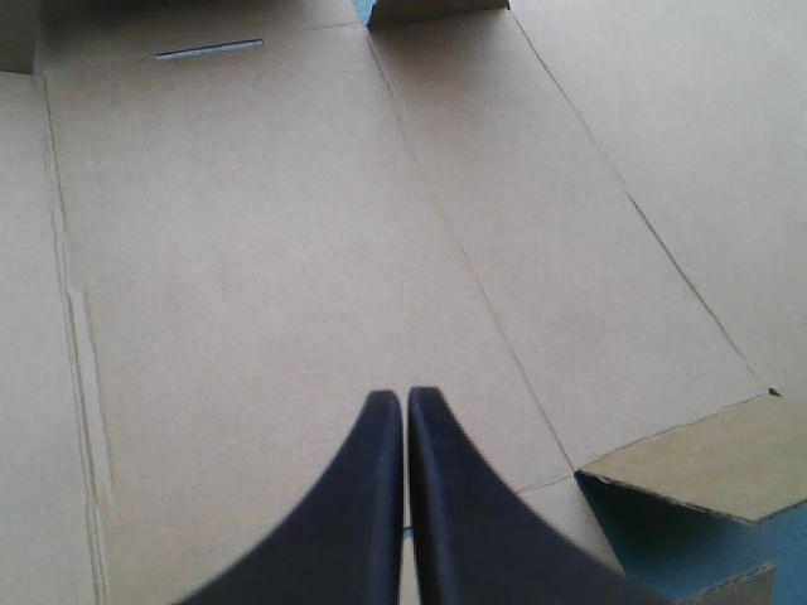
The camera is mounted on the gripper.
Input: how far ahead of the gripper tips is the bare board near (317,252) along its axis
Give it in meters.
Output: Roughly 0.185 m
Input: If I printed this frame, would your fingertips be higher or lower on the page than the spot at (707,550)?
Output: Higher
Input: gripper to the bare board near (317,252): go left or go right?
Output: Left
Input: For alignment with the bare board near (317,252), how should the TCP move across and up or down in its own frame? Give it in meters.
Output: Left by 0.040 m and down by 0.027 m
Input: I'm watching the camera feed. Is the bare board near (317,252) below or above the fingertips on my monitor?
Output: Above
